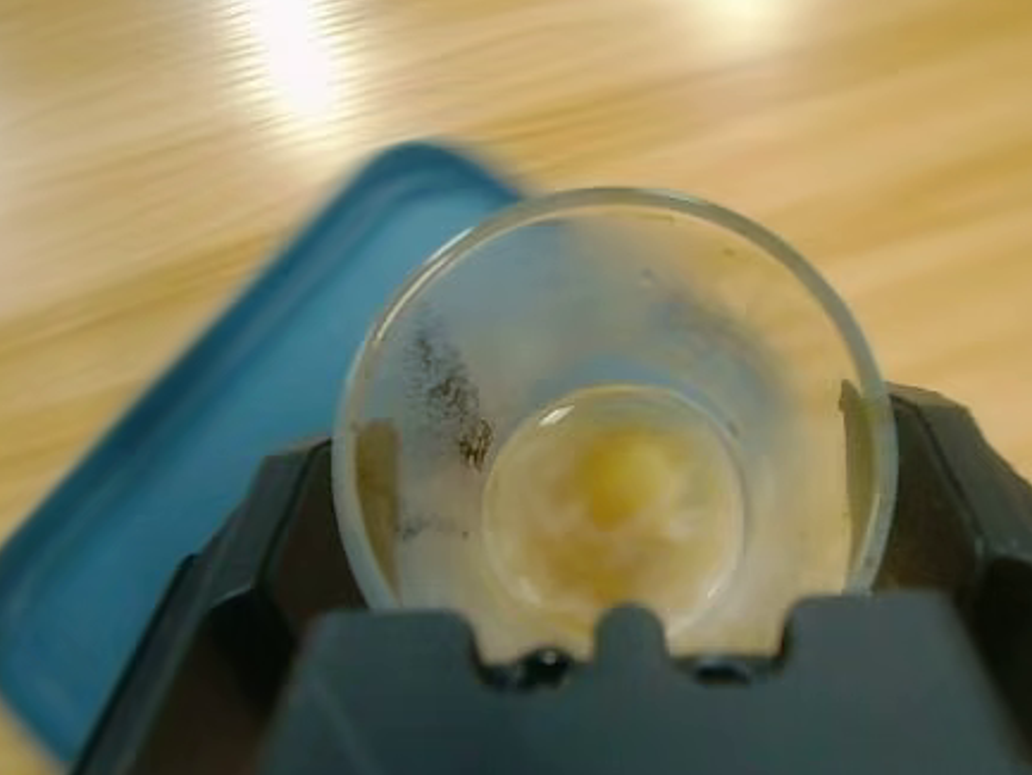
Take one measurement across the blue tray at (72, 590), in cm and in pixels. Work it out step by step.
Real size ≈ 22.9 cm
Edges: (3, 694), (439, 145)
Apparent size = √((439 - 3)² + (694 - 145)²) = 701 px
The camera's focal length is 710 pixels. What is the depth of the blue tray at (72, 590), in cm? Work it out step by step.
Depth = focal length × real size / apparent size = 710 × 22.9 / 701 = 23.2 cm
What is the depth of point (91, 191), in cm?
25.6
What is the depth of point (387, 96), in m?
0.261
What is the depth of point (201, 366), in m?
0.236
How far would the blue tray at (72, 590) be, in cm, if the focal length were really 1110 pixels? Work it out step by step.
Depth = focal length × real size / apparent size = 1110 × 22.9 / 701 = 36.3 cm
